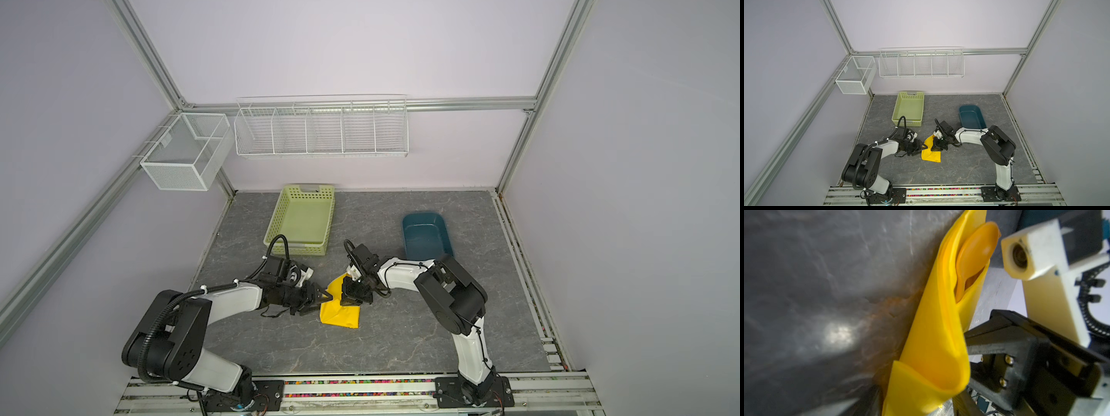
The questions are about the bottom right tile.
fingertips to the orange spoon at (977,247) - 0.052 m right, 0.080 m up, 0.062 m forward
